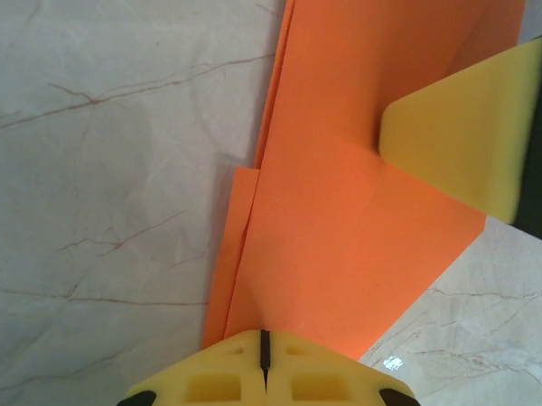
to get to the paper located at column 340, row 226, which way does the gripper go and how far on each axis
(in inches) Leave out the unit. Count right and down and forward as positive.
+0.8, -1.0, +0.8
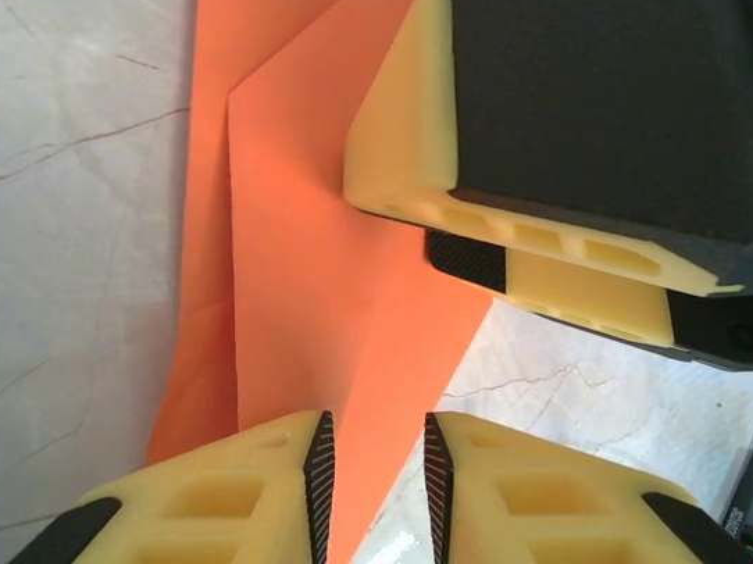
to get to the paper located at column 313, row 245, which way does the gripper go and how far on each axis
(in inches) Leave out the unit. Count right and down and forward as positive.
-0.5, -0.8, +1.3
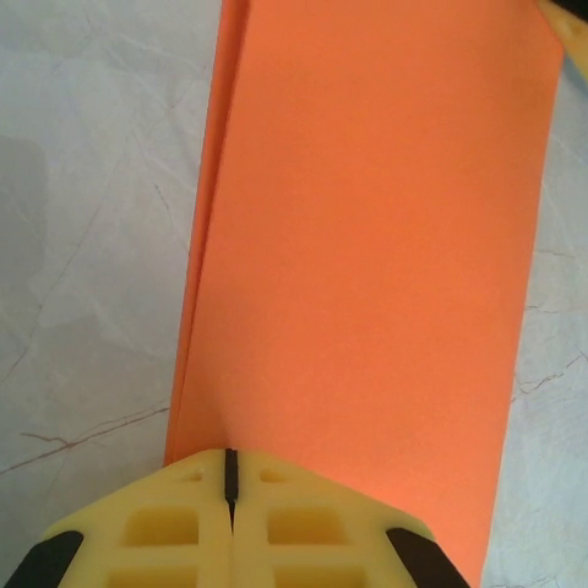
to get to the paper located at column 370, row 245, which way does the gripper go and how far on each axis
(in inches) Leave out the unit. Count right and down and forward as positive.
+1.2, -1.5, +1.1
